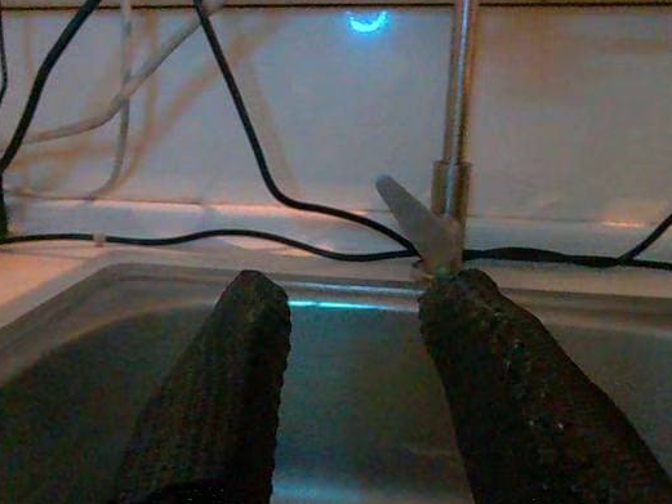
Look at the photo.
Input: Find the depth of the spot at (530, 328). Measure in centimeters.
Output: 7.7 centimeters
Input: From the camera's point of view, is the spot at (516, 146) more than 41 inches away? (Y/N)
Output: N
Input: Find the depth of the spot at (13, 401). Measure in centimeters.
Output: 27.4 centimeters
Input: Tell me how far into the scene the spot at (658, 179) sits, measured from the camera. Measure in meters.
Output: 0.409 meters
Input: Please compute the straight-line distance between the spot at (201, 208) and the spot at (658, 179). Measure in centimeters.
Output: 37.6 centimeters
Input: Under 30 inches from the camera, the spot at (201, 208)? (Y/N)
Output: Y
